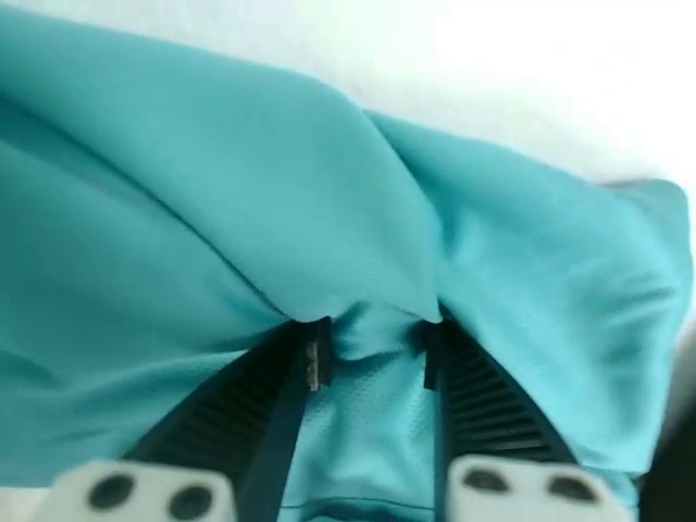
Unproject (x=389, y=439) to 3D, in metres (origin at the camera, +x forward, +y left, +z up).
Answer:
(0.126, -0.008, -0.046)

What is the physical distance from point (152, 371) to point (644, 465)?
0.127 m

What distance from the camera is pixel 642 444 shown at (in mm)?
120

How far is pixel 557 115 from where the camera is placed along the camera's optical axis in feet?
0.360

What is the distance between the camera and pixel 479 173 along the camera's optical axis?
0.334ft

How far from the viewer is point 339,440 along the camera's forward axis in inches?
5.02

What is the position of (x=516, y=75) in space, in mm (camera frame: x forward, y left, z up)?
(107, -34, 40)

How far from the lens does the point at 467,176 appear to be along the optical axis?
0.102 meters

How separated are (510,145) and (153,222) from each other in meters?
0.084

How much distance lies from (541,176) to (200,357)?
9.3 centimetres

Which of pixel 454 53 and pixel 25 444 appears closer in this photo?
pixel 454 53

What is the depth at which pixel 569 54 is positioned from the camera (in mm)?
105

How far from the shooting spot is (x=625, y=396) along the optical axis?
11.8cm

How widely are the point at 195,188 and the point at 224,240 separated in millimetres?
13

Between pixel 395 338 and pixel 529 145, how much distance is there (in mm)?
56

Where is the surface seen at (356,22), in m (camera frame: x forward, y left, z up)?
(0.104, 0.001, 0.050)

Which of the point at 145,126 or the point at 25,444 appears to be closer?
the point at 145,126

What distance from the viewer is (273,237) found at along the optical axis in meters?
0.112

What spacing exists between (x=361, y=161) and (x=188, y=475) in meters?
0.067

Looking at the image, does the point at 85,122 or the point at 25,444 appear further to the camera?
the point at 25,444

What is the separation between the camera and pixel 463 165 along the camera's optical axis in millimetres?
102
